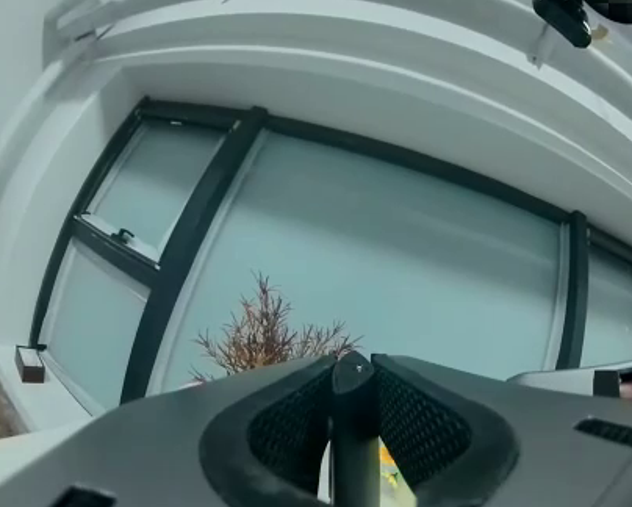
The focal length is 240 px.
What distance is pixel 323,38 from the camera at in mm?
765
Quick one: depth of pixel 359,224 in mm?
926
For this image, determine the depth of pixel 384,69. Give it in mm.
707
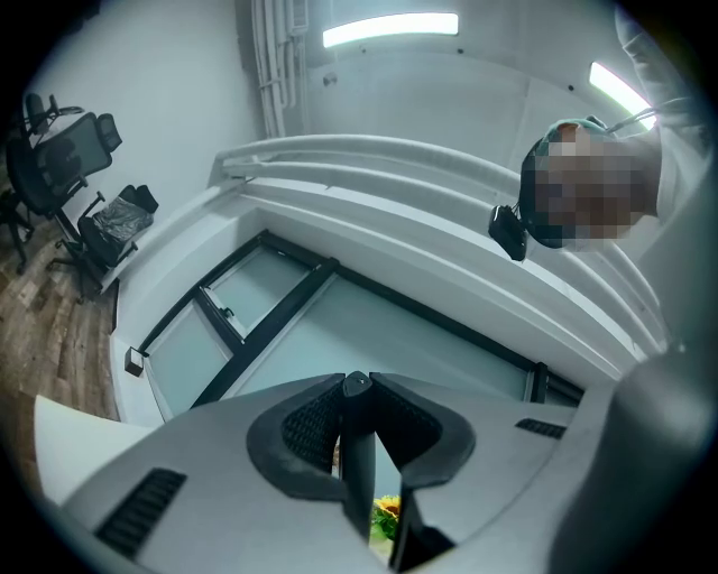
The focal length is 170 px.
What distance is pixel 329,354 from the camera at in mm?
939
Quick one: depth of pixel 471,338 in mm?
912
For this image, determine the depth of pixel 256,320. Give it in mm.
1058
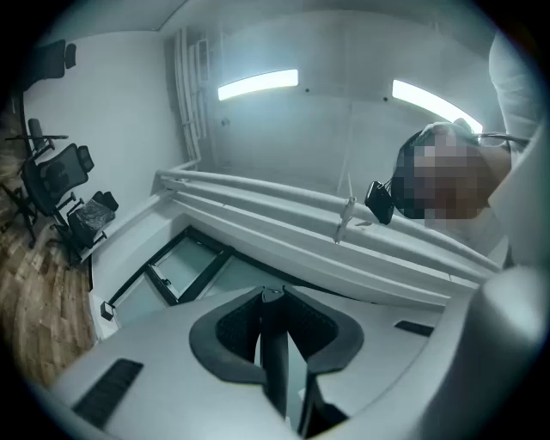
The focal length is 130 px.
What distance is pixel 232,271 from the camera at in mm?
1376
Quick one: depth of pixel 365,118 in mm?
1124
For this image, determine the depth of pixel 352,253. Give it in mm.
1023
